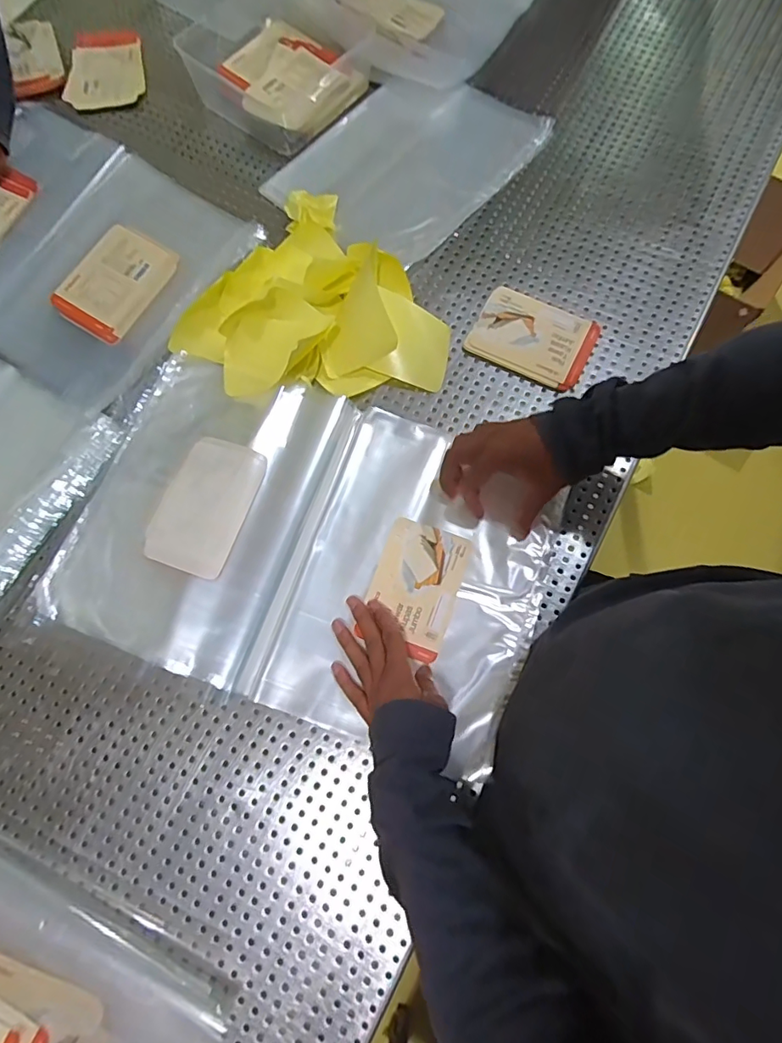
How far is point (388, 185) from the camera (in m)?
0.637
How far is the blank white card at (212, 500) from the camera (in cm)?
50.8
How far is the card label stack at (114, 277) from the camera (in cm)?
60.8
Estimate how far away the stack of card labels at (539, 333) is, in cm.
58.3
